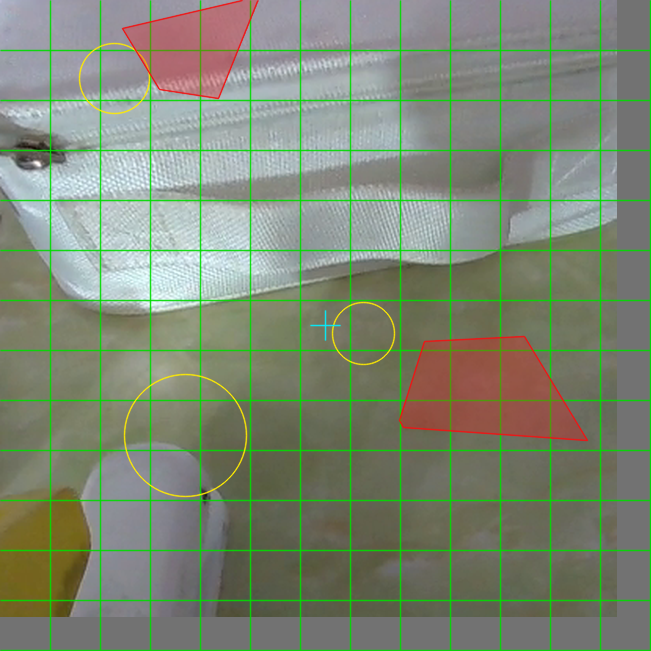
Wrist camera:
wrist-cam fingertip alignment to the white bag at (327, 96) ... 1.6 centimeters to the left, then 4.4 centimeters up
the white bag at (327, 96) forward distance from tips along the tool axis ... 11.1 centimeters
